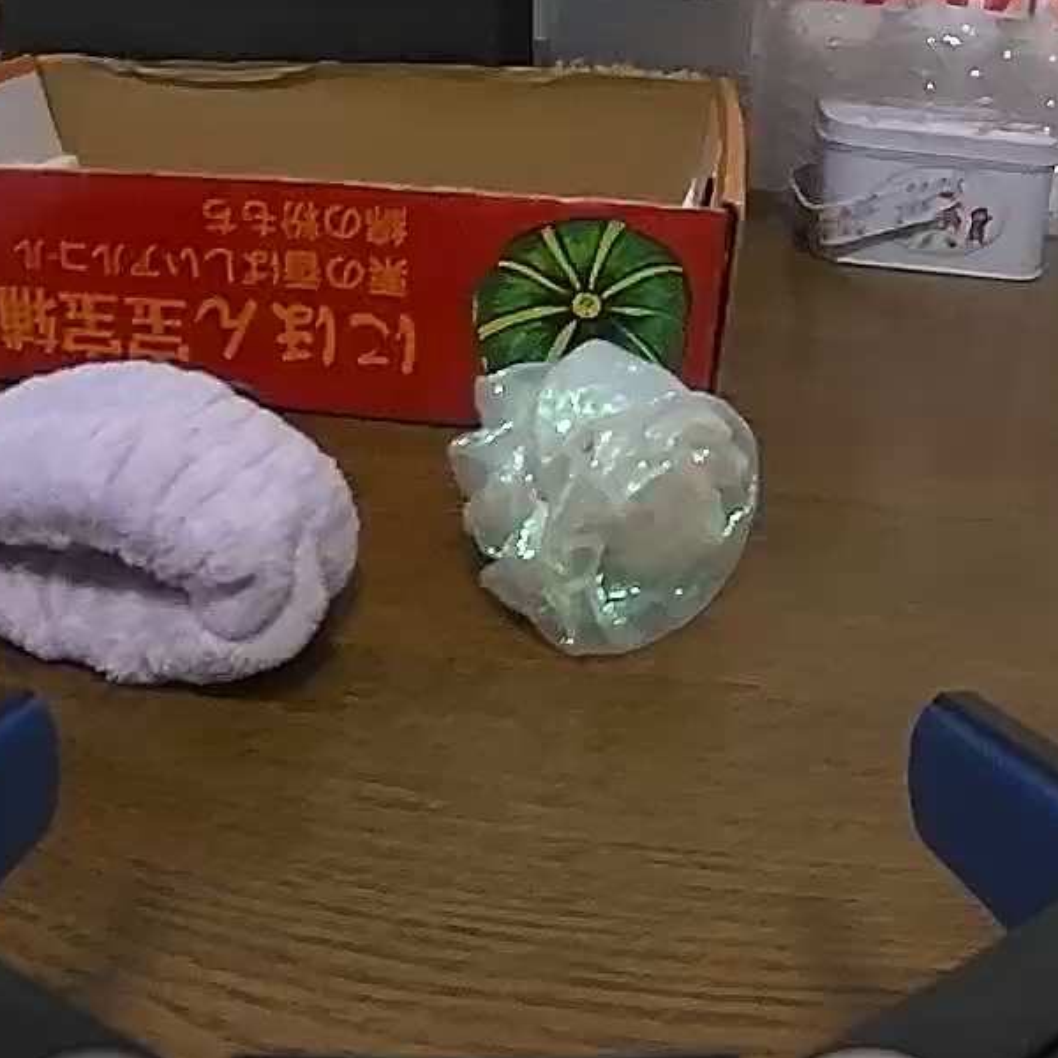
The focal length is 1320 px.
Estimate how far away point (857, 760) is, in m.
0.24
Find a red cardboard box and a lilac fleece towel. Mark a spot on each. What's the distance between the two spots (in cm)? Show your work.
Red cardboard box: at (332, 238), depth ≈ 36.1 cm
Lilac fleece towel: at (117, 517), depth ≈ 23.7 cm
Difference in the image plane ≈ 7.0 cm
Depth difference = 36.1 - 23.7 = 12.4 cm
Distance = sqrt(difference in the image plane^2 + depth difference^2) = sqrt(7.0^2 + 12.4^2) = 14.2 cm
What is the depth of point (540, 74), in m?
0.56
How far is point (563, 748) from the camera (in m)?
0.25
